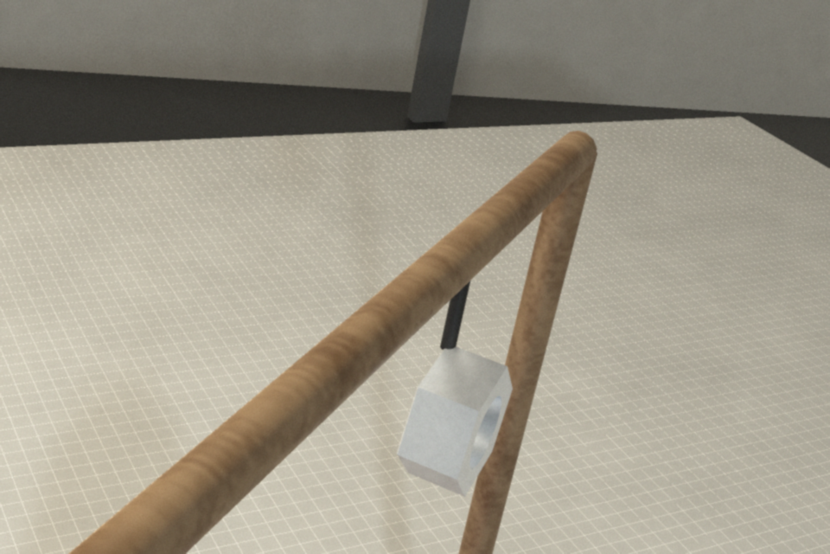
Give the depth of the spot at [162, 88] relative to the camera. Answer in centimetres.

About 292.9 centimetres

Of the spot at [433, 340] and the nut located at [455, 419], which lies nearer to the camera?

The nut located at [455, 419]

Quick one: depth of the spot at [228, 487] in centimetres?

About 16.4 centimetres

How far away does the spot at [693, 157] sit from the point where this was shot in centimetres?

About 96.9 centimetres

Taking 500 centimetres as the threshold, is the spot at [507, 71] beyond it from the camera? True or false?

False

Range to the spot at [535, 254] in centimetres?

About 31.5 centimetres

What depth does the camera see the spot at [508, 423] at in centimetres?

About 33.6 centimetres

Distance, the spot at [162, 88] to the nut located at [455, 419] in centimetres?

About 279.6 centimetres

